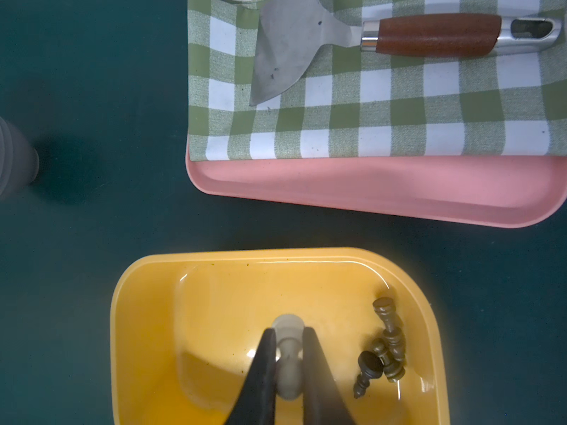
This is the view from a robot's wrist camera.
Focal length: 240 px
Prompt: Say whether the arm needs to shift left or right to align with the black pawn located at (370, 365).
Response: right

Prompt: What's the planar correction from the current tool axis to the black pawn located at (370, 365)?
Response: right 7.0 cm, then down 10.1 cm

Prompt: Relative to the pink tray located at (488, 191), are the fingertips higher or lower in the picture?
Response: lower

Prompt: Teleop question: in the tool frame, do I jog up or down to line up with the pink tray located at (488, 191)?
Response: up

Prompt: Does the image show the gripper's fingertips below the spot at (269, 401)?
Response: no

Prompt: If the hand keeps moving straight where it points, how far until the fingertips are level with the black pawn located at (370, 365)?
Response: 5.6 cm

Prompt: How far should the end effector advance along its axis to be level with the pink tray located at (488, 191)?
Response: 10.1 cm

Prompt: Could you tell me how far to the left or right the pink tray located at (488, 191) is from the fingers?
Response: right 15.1 cm

